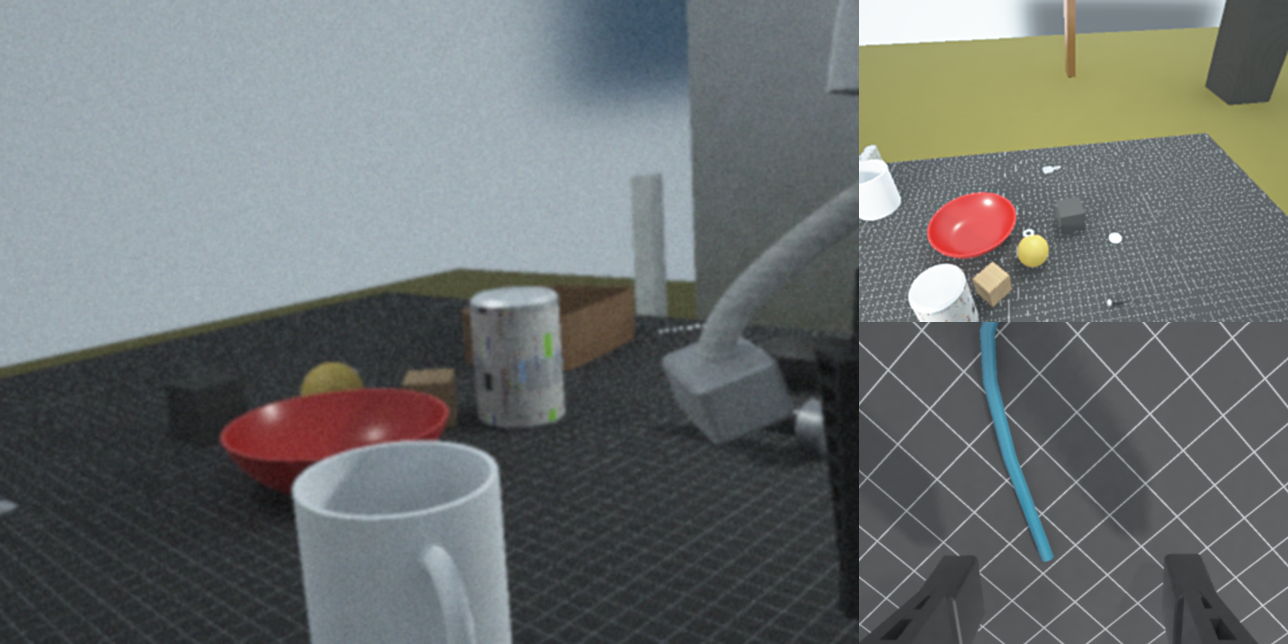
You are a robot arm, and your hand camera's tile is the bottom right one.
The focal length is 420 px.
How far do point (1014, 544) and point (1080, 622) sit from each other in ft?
0.12

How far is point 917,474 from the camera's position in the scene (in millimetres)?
127

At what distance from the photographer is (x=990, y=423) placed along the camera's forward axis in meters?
0.12

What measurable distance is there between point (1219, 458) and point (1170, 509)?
0.02m

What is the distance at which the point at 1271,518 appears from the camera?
0.415ft

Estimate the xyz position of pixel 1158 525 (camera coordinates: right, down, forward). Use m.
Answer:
(0.026, 0.013, 0.129)

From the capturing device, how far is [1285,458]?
4.75 inches

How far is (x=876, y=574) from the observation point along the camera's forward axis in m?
0.14

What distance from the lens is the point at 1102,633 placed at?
0.14 meters

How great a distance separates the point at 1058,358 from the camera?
11.6cm

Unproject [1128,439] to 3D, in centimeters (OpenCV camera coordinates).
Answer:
(1.6, -1.2, 12.1)

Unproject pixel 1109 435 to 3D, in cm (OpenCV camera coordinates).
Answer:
(1.0, -1.4, 12.1)

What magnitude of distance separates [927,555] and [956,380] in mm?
56

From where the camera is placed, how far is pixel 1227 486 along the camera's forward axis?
124 mm

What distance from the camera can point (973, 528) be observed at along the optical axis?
132 mm
